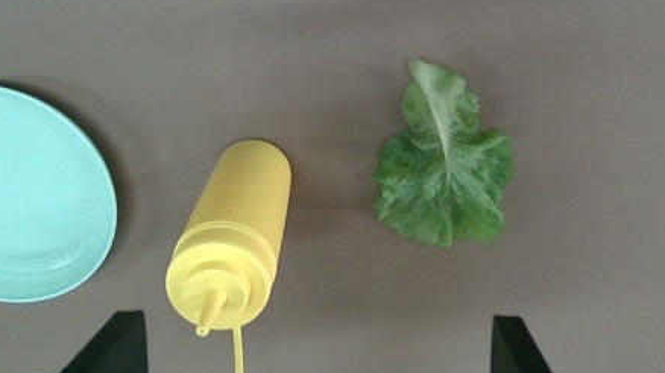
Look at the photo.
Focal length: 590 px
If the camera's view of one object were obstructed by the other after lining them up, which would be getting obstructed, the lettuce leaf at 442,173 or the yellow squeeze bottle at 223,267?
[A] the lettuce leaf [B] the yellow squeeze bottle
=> A
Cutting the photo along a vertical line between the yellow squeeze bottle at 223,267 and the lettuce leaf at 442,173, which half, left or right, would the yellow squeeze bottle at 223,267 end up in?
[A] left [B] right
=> A
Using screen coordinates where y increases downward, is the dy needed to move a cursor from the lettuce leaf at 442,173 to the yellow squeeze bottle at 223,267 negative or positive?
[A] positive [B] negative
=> A
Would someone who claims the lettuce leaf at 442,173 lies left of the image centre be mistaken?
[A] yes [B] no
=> A
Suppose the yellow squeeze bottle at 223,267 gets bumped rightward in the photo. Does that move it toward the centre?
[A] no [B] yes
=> B
